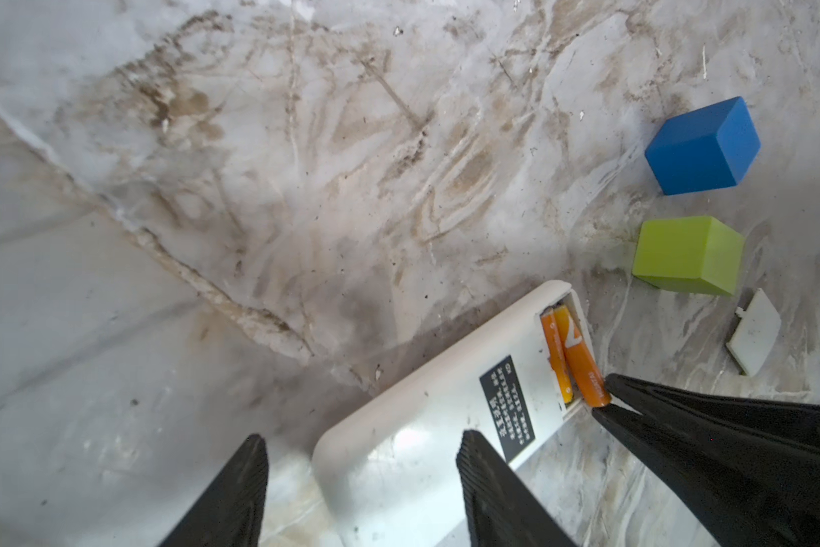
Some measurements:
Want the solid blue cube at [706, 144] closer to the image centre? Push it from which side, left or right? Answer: Right
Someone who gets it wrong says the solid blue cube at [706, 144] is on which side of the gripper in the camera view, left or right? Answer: Left
